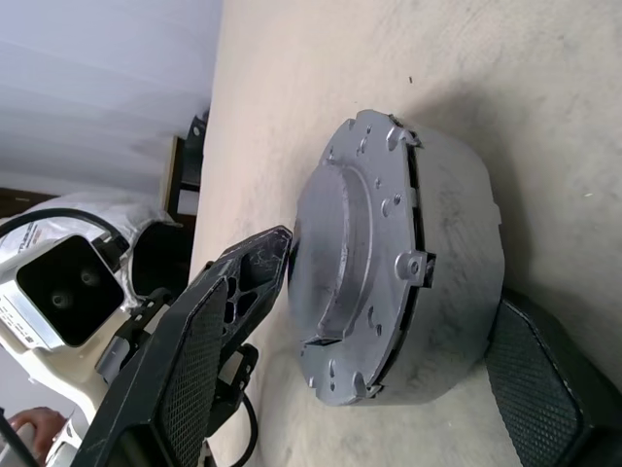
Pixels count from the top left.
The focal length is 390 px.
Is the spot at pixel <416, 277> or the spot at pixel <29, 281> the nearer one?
the spot at pixel <416, 277>
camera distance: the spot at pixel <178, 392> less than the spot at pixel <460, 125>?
yep
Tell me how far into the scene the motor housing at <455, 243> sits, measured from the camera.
about 0.077 meters
